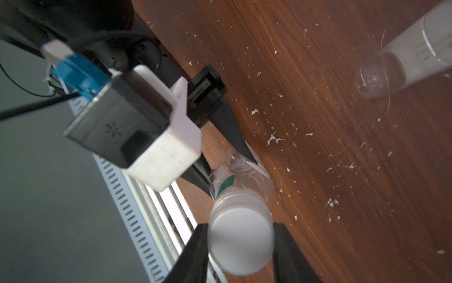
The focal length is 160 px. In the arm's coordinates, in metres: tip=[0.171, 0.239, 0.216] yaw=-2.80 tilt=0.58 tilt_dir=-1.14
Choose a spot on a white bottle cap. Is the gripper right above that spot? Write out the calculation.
White bottle cap: at (241, 242)
Going straight down, the gripper lands at: (234, 232)
Gap right in the picture ≈ 0.004 m
Gap up in the picture ≈ 0.001 m
Picture right, in the arm's axes = (cos(yaw), sin(yaw)) = (cos(-2.80), sin(-2.80)) = (-0.942, -0.335)
Picture up, in the arm's axes = (-sin(yaw), cos(yaw)) = (0.335, -0.942)
Move = gap right * picture right + gap up * picture up = 0.004 * (-0.942, -0.335) + 0.001 * (0.335, -0.942) = (-0.003, -0.002) m
Goal = tip + move = (0.171, 0.239) + (-0.003, -0.002) = (0.168, 0.237) m
Length of the move = sqrt((-0.003)^2 + (-0.002)^2) = 0.004 m
Lined up (within 0.02 m)? 0.004 < 0.02, so yes
